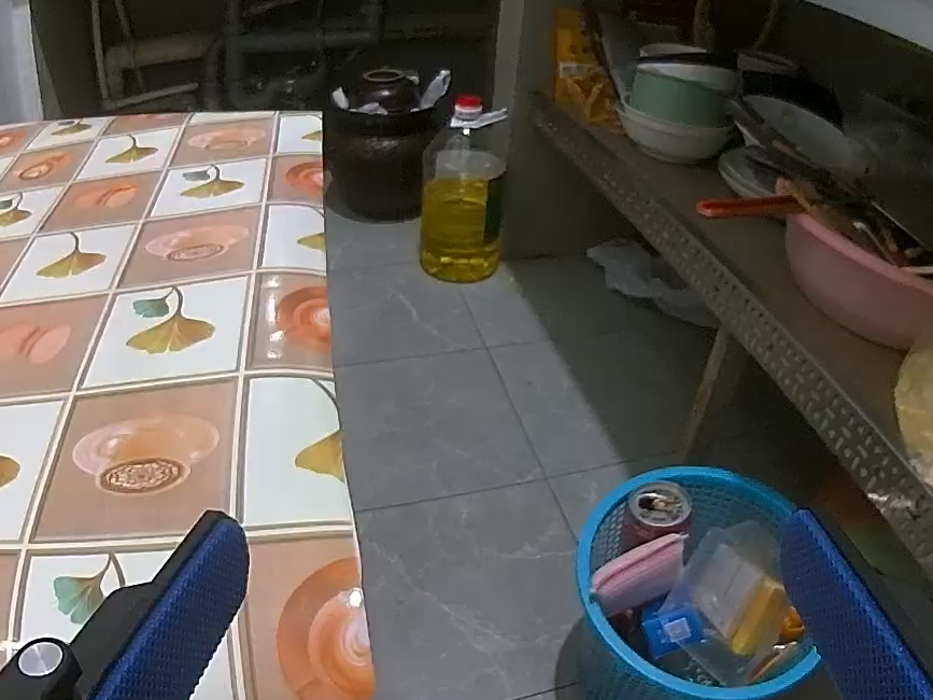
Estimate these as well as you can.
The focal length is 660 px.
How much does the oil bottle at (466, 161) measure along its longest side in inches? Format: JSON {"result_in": 13.5}
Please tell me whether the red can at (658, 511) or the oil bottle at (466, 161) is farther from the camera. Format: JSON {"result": "oil bottle"}
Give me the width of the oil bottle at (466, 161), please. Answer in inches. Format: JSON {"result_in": 5.7}
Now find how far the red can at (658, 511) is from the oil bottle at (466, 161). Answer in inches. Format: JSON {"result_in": 30.1}
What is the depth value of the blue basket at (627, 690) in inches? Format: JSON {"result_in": 20.3}
